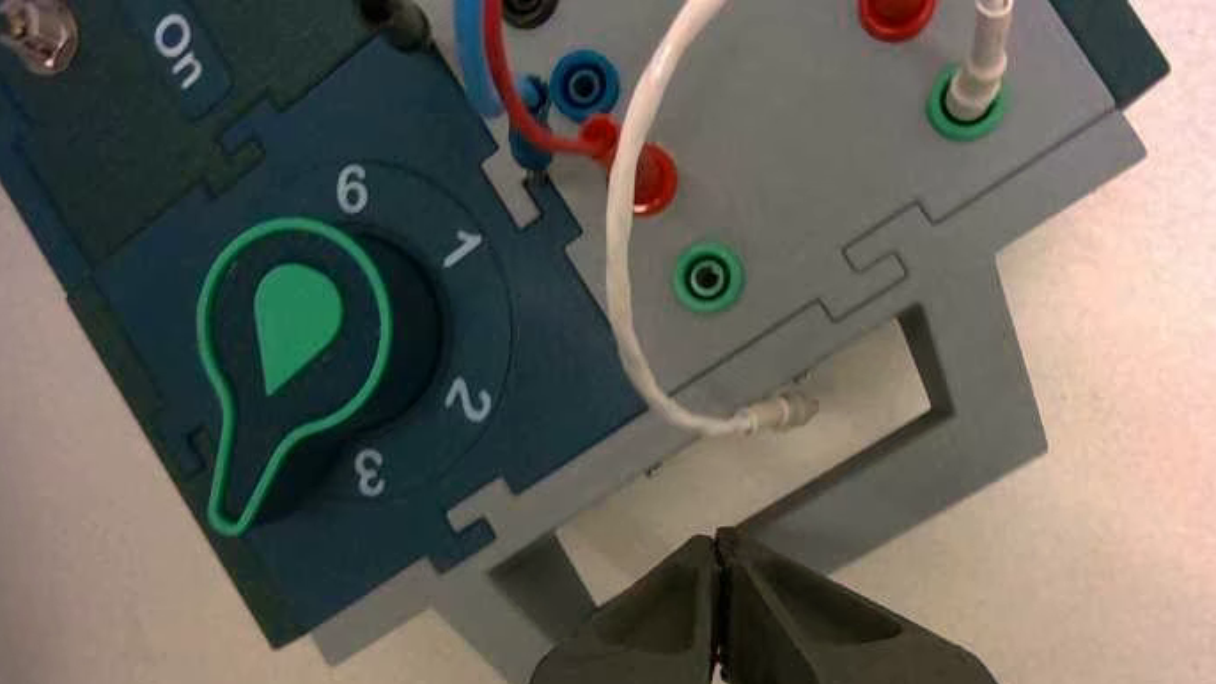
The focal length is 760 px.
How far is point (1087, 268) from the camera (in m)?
0.212
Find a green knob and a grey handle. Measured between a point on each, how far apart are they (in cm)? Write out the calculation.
Green knob: at (288, 380), depth ≈ 14.9 cm
Grey handle: at (974, 427), depth ≈ 14.4 cm
Difference in the image plane ≈ 13.4 cm
Depth difference = 14.9 − 14.4 = 0.5 cm
Total distance = √(difference in the image plane² + depth difference²) = √(13.4² + 0.5²) = 13.4 cm
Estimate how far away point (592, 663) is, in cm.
8.1
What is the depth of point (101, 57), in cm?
17.4
